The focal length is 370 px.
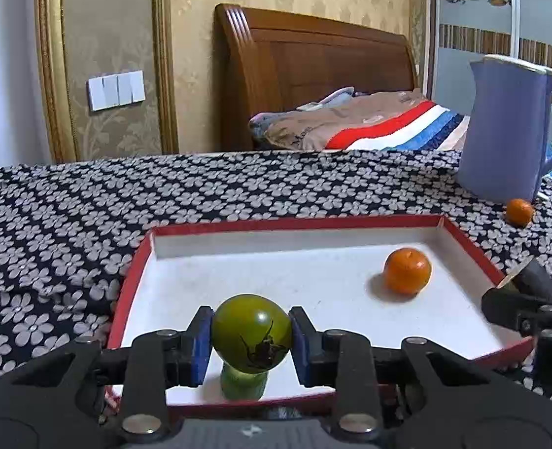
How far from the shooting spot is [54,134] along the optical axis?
0.806 m

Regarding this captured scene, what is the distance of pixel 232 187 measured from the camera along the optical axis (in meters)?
0.526

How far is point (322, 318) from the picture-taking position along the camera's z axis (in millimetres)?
294

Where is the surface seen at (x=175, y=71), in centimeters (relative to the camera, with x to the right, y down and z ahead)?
(-31.8, -49.7, 109.1)

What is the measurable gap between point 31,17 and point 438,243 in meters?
0.998

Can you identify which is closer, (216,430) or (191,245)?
(216,430)

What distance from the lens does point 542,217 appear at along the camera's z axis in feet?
1.559

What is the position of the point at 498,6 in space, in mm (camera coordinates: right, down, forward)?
(2063, -1963, 2475)

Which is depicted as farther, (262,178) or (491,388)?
(262,178)

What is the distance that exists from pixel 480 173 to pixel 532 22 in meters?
3.161

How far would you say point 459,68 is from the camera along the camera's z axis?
117.17 inches

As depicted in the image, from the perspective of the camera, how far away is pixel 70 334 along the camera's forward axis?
0.845 ft

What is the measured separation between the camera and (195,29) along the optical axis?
1095 millimetres

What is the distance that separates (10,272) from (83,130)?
26.45 inches

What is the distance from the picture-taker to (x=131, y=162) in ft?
2.042

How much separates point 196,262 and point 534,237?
1.443 ft

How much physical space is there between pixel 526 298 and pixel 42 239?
0.475 metres

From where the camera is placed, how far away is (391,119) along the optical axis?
1447 millimetres

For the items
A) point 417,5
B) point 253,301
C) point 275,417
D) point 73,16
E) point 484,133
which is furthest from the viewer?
point 417,5

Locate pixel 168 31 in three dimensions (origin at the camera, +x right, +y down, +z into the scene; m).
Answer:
(-0.314, -0.580, 0.967)

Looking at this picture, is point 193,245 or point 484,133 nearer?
point 193,245

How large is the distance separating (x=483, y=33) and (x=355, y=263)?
11.430 feet

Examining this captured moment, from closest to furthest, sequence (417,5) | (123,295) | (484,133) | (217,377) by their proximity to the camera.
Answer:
(217,377), (123,295), (484,133), (417,5)
